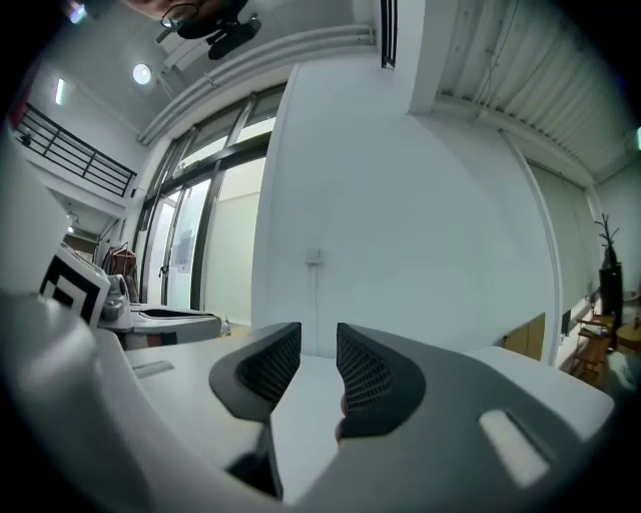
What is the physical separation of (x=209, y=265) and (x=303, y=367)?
4.454 ft

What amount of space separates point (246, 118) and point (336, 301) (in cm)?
291.3

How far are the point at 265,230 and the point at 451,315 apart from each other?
1.120 meters

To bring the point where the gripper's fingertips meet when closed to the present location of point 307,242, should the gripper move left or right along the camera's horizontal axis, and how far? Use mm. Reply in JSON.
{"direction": "left", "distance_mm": 71}

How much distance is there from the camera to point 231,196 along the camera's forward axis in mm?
1441

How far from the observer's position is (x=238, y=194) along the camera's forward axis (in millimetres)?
1430

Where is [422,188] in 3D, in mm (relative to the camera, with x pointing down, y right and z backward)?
(-360, 584, -750)

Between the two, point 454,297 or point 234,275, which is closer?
point 454,297

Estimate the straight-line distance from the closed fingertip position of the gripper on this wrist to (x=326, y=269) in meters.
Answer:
0.672

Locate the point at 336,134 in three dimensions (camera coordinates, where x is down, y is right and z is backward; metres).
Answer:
(-0.842, 0.101, -0.936)

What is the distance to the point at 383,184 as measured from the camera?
0.800 m

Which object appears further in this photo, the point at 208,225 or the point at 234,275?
the point at 208,225

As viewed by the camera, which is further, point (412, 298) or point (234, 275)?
point (234, 275)

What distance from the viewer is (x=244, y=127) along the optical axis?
1747 millimetres

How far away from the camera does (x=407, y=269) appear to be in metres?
0.691

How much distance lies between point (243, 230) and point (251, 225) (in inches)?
3.80

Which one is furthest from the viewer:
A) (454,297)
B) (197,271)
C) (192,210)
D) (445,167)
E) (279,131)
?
(192,210)

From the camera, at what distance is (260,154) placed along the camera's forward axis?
1466mm

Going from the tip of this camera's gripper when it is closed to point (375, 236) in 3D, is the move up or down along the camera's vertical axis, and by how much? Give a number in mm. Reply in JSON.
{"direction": "up", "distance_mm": 123}

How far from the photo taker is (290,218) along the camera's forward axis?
0.870 m

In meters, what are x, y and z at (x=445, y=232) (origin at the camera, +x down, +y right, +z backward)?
(-0.095, 0.666, -0.681)

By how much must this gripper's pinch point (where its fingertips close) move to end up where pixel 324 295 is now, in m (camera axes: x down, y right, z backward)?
(0.175, 0.017, -0.646)

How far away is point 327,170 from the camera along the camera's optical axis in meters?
0.886

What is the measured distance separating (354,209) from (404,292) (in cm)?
50.2

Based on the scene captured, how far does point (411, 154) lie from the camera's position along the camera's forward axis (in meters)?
0.802

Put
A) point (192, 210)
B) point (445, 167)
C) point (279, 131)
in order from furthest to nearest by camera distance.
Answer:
point (192, 210) > point (279, 131) > point (445, 167)

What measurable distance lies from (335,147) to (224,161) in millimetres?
1473
